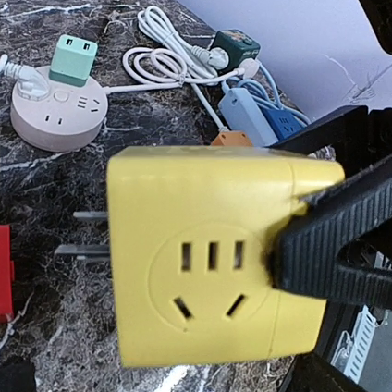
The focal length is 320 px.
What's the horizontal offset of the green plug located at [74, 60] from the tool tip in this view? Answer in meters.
left by 0.089
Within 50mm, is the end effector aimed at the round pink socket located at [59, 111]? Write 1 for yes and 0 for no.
0
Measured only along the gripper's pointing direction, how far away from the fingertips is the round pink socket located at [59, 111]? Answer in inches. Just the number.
9.3
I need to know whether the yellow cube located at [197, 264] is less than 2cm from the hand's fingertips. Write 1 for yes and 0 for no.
0
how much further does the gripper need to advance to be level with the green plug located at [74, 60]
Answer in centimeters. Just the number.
25.0
